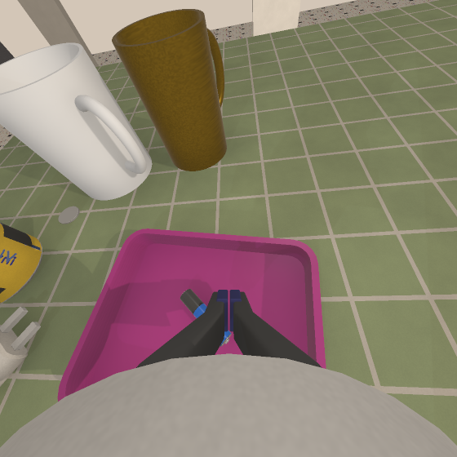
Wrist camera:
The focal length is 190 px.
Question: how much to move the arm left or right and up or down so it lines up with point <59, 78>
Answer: left 12 cm and up 15 cm

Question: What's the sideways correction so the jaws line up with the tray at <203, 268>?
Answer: left 2 cm

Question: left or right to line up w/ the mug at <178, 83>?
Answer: left

